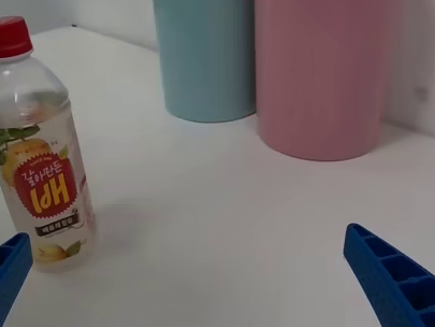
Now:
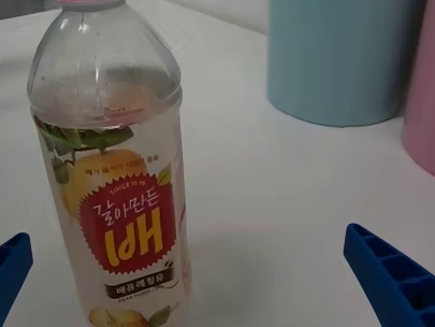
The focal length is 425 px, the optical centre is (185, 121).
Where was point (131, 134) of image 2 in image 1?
[39, 129]
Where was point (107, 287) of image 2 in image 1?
[36, 228]
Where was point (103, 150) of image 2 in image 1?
[23, 139]
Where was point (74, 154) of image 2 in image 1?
[7, 143]
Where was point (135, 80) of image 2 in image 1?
[38, 98]
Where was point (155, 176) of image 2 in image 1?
[57, 154]
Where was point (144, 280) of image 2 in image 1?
[59, 222]
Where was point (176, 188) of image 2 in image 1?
[74, 162]
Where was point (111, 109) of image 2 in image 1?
[25, 115]
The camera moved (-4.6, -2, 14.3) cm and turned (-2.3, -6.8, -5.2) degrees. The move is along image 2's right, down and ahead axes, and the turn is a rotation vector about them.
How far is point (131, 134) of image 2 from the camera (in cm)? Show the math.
Same point in image 1: (39, 129)
Lens distortion: small
Corrected for the turn = (39, 129) rotated by (2.3, 6.8, 5.2) degrees = (94, 101)
Shift in x = 94 - 131 = -37 px
Pixels from centre = 94 - 185 = -91 px
Depth = (focal length * move right - pixels from centre * move ahead) / shift = (425 * (-4.6) - (-91) * 14.3) / (-37) = (-1955 - (-1301.3)) / (-37) = -653.7 / (-37) = 17.7 cm
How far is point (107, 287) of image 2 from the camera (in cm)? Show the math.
Same point in image 1: (36, 228)
Lens distortion: small
Corrected for the turn = (36, 228) rotated by (2.3, 6.8, 5.2) degrees = (84, 196)
Shift in y = 196 - 287 = -91 px
Pixels from centre = 196 - 121 = 75 px
Depth = (focal length * move down - pixels from centre * move ahead) / shift = (425 * (-2) - 75 * 14.3) / (-91) = (-850 - 1072.5) / (-91) = -1922.5 / (-91) = 21.1 cm
